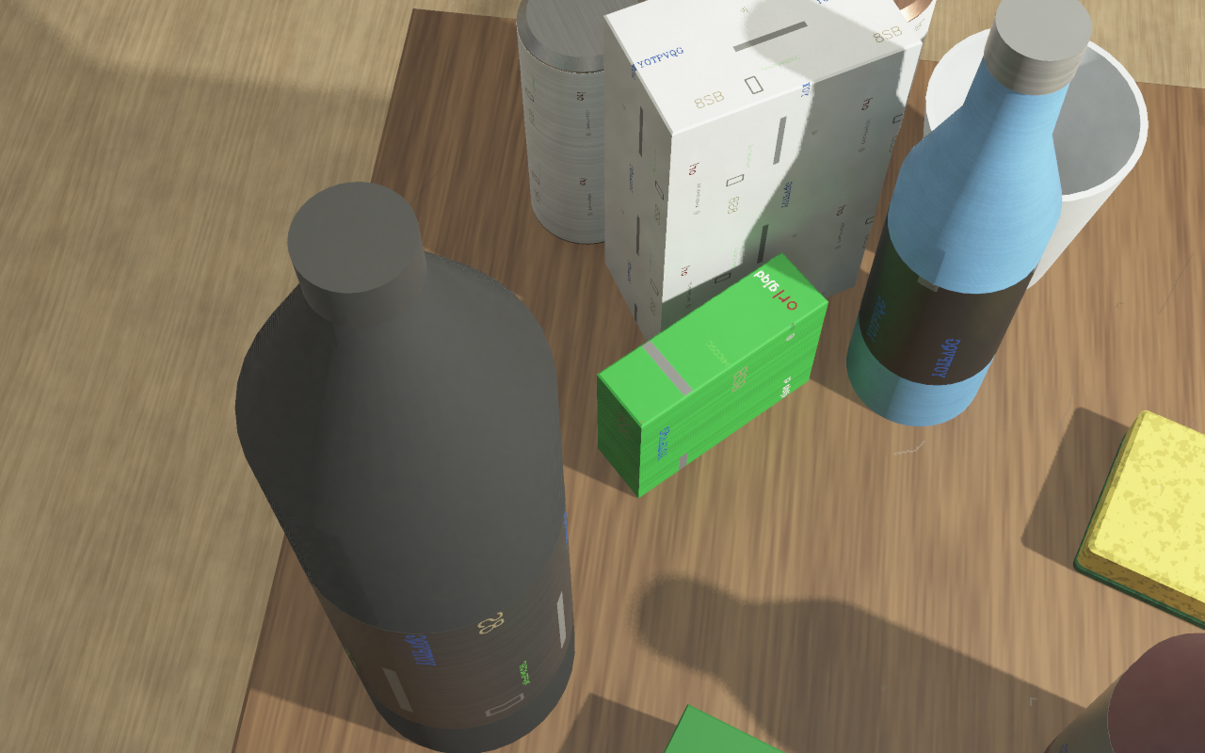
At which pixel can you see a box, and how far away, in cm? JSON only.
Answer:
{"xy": [746, 142], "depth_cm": 55.4}

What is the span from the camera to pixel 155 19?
69.65 inches

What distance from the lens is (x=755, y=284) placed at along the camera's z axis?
61.9cm

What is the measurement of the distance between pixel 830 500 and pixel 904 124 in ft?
0.667

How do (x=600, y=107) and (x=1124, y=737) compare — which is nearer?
(x=1124, y=737)

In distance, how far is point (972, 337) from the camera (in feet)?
1.959

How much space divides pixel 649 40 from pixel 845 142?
0.297ft

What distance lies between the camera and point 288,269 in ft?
5.291

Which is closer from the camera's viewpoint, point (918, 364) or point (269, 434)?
point (269, 434)

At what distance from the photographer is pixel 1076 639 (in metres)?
0.624

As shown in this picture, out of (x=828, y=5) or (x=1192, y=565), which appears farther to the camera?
(x=1192, y=565)

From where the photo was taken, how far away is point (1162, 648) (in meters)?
0.499

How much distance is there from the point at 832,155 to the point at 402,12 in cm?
127.1

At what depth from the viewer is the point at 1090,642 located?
623 mm

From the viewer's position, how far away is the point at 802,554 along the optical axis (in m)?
0.641

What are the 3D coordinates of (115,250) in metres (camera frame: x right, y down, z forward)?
(-0.519, -0.134, 1.624)

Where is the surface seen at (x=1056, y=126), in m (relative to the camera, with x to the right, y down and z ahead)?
(0.202, -0.111, 0.678)

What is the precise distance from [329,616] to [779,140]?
0.773 feet
